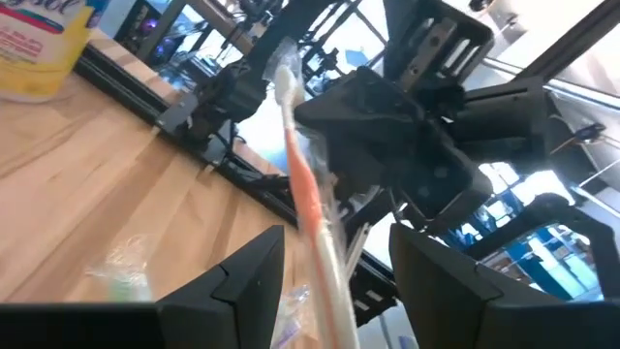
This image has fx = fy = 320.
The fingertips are 26.7 centimetres off the tabletop.
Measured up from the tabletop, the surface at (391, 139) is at 29.2 centimetres.
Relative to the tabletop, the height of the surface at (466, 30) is 36.8 centimetres.
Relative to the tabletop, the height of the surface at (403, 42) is 34.1 centimetres.
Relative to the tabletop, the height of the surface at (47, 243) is 0.0 centimetres.
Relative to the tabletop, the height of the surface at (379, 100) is 30.3 centimetres.
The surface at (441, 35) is 35.7 centimetres above the tabletop.
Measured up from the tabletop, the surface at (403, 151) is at 29.1 centimetres.
